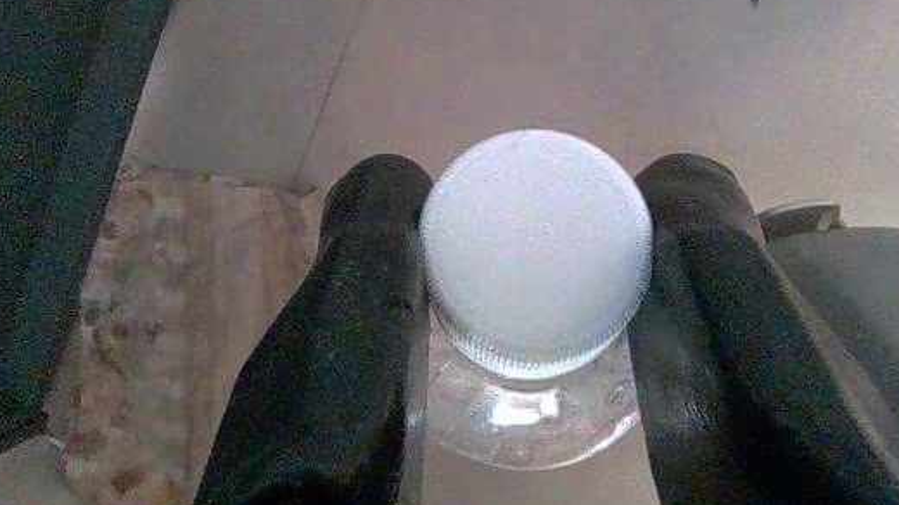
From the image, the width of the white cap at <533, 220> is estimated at 2.6 centimeters.
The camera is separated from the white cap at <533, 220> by 8.3 centimeters.
